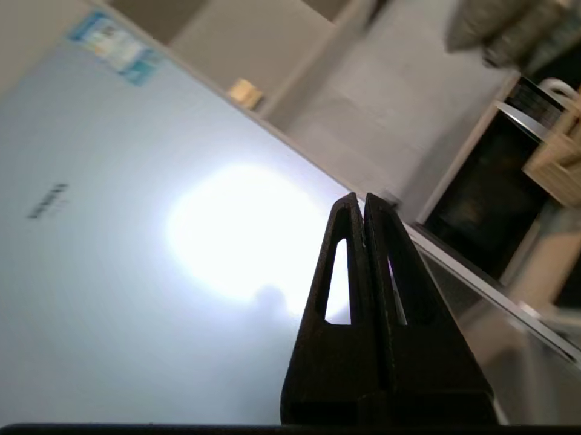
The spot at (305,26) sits 143 cm from the camera.
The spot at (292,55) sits 142 cm from the camera.
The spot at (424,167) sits 142 cm from the camera.
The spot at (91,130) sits 70 cm from the camera.
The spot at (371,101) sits 145 cm from the camera.
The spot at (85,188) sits 69 cm from the camera.
